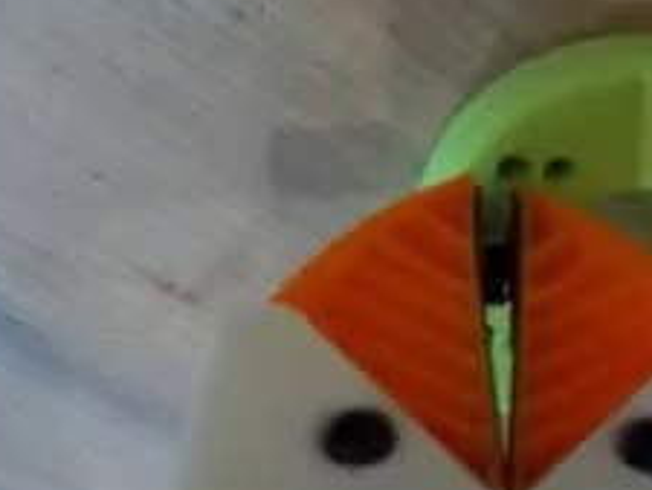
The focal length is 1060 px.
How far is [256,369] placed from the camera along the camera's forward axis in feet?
0.516

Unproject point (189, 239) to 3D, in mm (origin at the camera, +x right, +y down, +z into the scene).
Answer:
(-28, -2, 228)

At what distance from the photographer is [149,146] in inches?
8.57

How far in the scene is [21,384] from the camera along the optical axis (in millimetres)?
251

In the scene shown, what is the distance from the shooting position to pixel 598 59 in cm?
19.1

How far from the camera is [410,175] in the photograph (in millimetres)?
217

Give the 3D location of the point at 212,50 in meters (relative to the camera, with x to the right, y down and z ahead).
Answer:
(-0.021, -0.037, 0.206)

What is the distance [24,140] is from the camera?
0.717ft

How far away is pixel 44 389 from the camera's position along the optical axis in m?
0.251

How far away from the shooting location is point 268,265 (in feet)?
0.757

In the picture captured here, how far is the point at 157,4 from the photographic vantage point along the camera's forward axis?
0.662 feet

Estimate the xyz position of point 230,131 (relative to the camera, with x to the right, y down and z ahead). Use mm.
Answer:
(-19, -23, 215)

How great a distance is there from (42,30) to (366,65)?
6.1 cm
